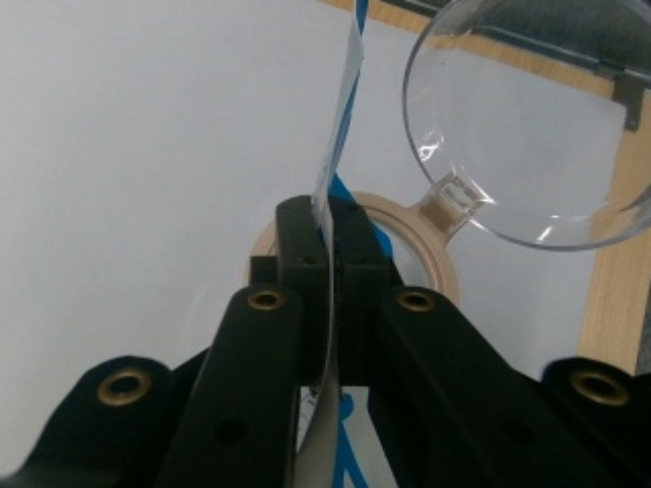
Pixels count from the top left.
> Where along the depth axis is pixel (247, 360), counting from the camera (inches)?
Estimated at 2.5 in.
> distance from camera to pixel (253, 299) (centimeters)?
I'd estimate 7.9 cm.
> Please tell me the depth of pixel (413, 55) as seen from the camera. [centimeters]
Pixel (413, 55) sits about 14.0 cm away.
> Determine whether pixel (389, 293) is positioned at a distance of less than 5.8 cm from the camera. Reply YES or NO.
NO.
